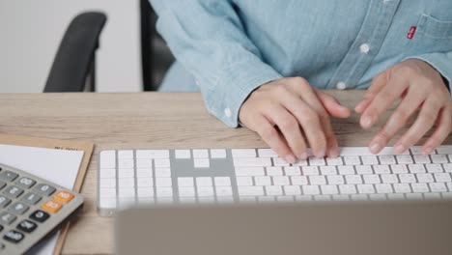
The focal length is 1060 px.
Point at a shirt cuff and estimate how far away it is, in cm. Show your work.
Pixel: (237, 89)
Opposite edges: (211, 113), (264, 63)
Apparent span = sqrt((264 - 211)**2 + (113 - 63)**2) = 73 px
True span ~ 9.7 cm
Distance from the camera = focal length * true span / apparent span = 1060 * 9.7 / 73 = 140.8 cm
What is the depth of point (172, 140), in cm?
133.2
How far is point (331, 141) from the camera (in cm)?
131.7
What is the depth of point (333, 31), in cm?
148.7
